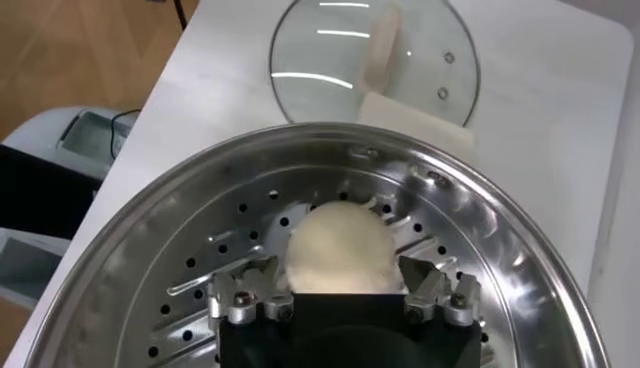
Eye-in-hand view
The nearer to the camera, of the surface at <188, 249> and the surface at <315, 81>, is the surface at <188, 249>.
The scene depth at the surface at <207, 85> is 43.0 cm.
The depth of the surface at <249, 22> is 45.1 cm.
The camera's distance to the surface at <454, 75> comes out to 44.8 cm.
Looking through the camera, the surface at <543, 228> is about 41.2 cm away.
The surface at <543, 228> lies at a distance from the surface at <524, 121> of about 14.4 cm.
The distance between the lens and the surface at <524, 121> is 44.0 cm.
